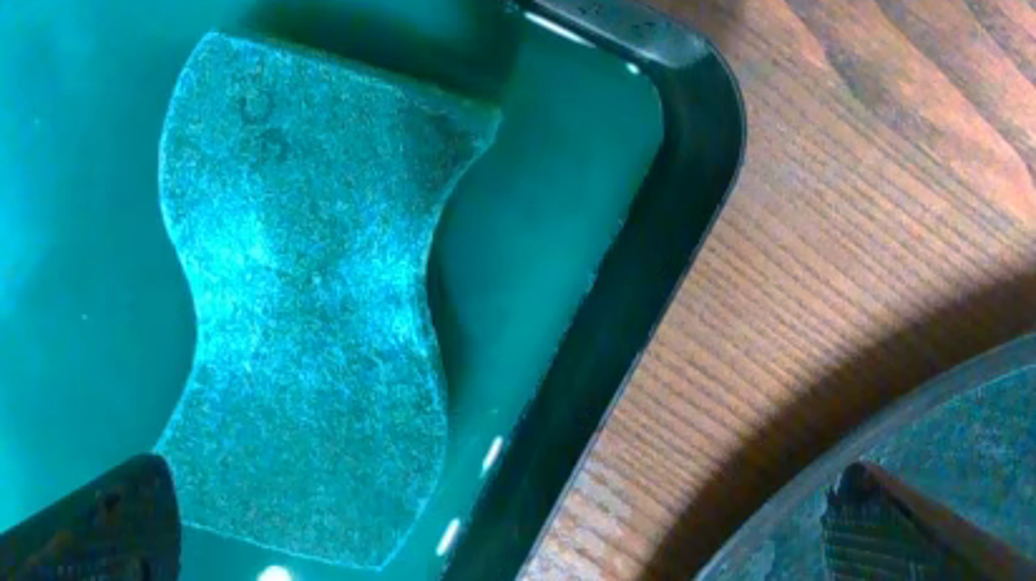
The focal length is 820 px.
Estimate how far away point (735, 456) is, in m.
0.225
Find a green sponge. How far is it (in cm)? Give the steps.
Pixel: (310, 305)
Edge pixels: (263, 547), (339, 60)
Span in the image = √((339 - 263)² + (547 - 60)²) = 493 px
Physical span ≈ 11.5 cm
Distance from the camera = focal length · physical span / span in the image = 820 · 11.5 / 493 = 19.1 cm
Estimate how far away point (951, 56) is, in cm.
21.1
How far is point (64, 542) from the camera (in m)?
0.072
